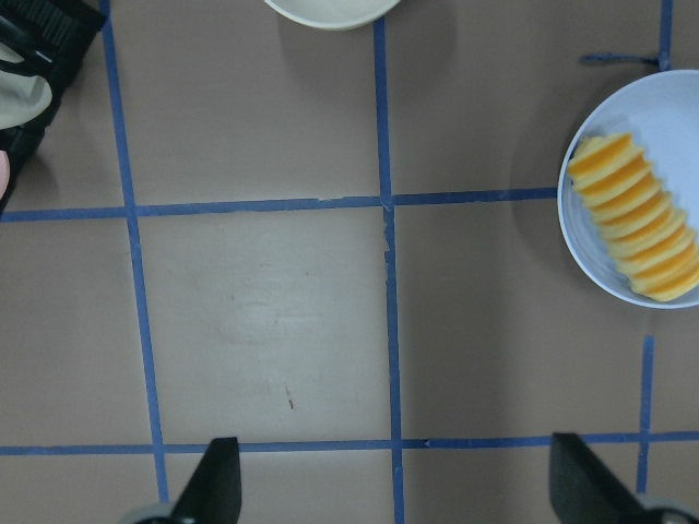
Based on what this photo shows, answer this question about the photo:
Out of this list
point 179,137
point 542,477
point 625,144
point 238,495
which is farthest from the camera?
point 542,477

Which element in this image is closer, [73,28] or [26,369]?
[73,28]

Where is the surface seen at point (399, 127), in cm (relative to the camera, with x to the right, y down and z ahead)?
(4.2, -12.2, 45.3)

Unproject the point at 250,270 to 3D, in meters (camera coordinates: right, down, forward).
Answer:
(-0.097, 0.006, 0.481)

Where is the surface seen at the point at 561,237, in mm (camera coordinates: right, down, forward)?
(193, -24, 466)

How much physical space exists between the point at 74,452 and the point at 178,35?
16.68 inches

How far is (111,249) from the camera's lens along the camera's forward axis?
482 mm

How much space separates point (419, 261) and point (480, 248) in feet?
0.185

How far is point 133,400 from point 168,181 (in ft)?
0.727

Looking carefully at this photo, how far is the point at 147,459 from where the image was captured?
0.517 metres

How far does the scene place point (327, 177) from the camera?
0.463m

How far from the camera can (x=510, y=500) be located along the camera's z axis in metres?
0.510

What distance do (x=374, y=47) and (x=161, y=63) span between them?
0.190m

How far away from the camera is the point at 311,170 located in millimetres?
463

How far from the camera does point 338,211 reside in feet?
1.535

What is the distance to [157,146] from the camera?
464 millimetres

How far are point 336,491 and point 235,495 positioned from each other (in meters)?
0.412

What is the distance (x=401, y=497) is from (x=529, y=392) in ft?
0.549

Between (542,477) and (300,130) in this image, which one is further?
(542,477)

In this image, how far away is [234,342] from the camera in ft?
1.619

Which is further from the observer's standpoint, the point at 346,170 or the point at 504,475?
the point at 504,475

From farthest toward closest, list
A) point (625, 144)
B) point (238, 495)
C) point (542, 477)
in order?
point (542, 477)
point (625, 144)
point (238, 495)

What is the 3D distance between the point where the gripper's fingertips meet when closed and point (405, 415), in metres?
0.354

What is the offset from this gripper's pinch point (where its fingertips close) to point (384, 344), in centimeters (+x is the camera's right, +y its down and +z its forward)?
(1.9, 2.0, 32.8)

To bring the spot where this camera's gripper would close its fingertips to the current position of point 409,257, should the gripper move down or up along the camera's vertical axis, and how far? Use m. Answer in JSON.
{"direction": "up", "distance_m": 0.064}

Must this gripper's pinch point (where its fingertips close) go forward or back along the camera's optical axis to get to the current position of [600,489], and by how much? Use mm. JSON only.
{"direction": "back", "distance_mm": 45}

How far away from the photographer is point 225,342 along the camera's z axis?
0.494 m
